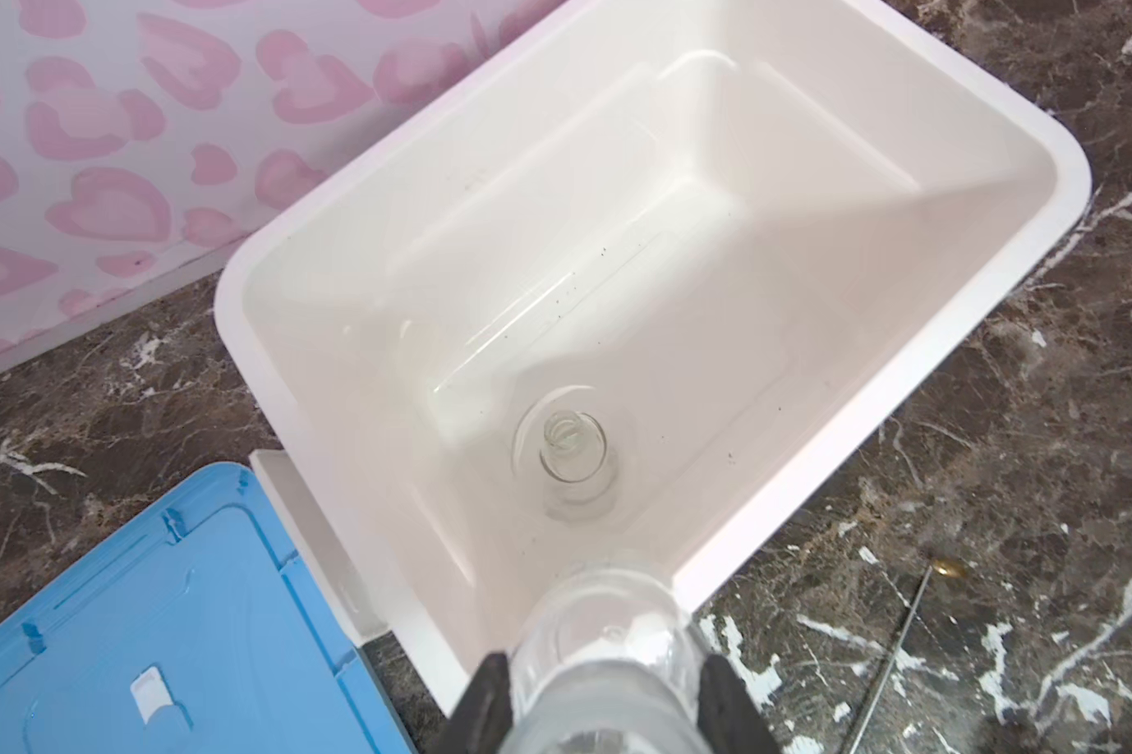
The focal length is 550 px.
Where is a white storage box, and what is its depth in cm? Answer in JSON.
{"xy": [713, 211], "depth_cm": 43.0}
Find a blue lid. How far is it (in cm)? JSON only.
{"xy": [165, 717], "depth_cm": 34.8}
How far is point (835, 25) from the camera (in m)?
0.279
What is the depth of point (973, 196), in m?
0.265
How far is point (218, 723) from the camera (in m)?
0.344
